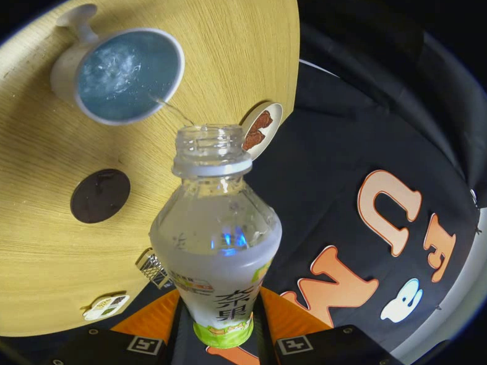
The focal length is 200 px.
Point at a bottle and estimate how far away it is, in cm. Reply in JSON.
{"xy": [217, 246], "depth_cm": 7.4}
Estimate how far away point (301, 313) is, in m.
0.098
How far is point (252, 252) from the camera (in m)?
0.076
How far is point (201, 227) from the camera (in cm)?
7.7
